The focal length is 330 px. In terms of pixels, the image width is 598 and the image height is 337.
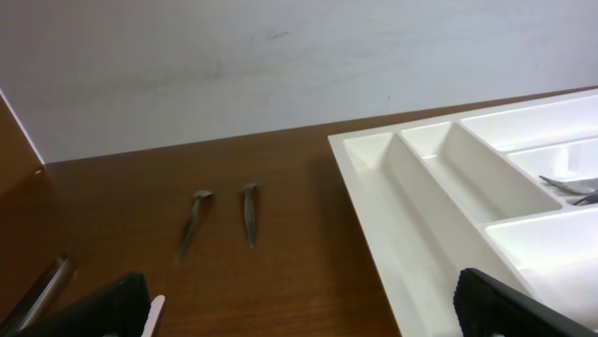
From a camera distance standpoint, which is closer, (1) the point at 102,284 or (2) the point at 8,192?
(1) the point at 102,284

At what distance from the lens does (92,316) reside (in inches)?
2.81

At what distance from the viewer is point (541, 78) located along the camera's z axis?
1.930ft

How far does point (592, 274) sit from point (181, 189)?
0.487 metres

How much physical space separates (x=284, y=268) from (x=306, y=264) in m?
0.022

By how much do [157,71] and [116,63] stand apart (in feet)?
0.236

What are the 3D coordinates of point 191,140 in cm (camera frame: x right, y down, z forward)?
(-21.2, -5.4, 64.8)

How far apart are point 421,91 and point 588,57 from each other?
29.9 cm

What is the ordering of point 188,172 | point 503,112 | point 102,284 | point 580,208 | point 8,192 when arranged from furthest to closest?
1. point 8,192
2. point 188,172
3. point 503,112
4. point 102,284
5. point 580,208

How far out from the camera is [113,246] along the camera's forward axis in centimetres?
40.2

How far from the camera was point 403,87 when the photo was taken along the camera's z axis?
597 mm

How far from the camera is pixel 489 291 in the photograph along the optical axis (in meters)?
0.078

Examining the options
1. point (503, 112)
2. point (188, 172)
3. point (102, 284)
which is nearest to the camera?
point (102, 284)

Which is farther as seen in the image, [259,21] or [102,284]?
[259,21]

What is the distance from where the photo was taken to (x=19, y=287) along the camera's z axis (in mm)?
364

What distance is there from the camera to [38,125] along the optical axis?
635 mm

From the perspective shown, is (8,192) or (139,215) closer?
(139,215)

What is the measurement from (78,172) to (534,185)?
0.709m

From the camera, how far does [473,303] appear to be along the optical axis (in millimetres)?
85

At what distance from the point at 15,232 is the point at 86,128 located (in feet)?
0.790

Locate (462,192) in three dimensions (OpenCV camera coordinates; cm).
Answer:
(19.8, 2.9, 38.8)

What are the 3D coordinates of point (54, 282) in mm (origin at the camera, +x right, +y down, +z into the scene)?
(-260, 121, 346)

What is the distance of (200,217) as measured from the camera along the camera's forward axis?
42.5 cm
